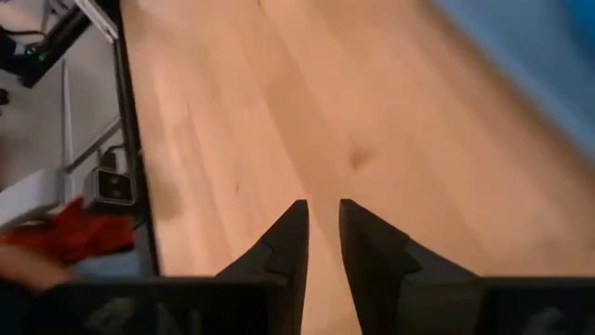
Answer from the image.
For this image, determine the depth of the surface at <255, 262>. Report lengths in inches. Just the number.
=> 2.5
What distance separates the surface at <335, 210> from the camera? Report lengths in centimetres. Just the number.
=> 23.6
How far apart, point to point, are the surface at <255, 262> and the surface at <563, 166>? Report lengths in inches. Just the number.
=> 7.8
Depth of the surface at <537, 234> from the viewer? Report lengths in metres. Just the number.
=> 0.169
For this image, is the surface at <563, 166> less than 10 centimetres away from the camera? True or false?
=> False.
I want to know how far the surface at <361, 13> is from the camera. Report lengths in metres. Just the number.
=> 0.278
